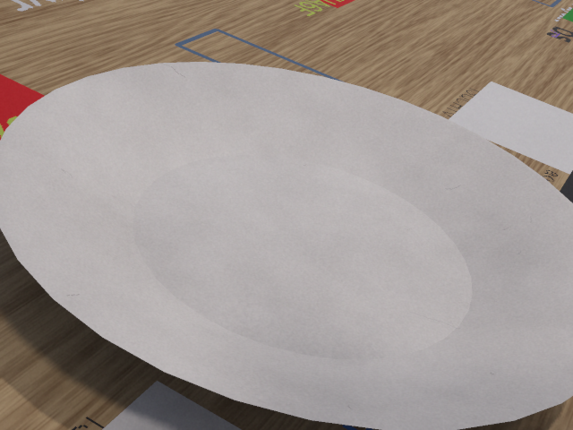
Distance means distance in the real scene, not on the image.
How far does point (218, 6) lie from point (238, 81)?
130mm

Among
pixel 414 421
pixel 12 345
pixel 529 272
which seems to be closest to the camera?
pixel 414 421

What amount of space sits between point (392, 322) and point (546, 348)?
0.042 metres

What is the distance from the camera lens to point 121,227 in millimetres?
255

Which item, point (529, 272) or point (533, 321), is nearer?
point (533, 321)

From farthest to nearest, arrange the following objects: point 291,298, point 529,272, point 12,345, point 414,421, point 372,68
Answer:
1. point 372,68
2. point 529,272
3. point 291,298
4. point 12,345
5. point 414,421

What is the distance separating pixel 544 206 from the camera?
0.298m

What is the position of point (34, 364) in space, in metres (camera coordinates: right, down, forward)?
(-0.060, 0.035, 0.210)

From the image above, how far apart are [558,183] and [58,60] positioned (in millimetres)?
206

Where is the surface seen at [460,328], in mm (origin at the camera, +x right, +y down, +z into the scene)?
(49, 32, 252)

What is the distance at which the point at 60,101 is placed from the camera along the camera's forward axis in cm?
28.1

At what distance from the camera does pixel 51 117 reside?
10.77 inches

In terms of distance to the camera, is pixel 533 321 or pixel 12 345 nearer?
pixel 12 345

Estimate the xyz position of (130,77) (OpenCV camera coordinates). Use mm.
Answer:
(-54, -48, 308)

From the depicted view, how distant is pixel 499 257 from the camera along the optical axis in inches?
11.13

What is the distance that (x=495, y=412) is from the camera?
0.200m

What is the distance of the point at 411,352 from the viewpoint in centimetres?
23.9

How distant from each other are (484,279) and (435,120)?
8.1 centimetres

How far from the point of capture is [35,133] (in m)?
0.263

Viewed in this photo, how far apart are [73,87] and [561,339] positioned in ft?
0.556

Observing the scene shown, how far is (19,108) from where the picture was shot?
31.3 cm

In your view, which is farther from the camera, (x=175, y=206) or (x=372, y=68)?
(x=372, y=68)

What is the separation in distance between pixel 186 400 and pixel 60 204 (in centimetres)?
6.9
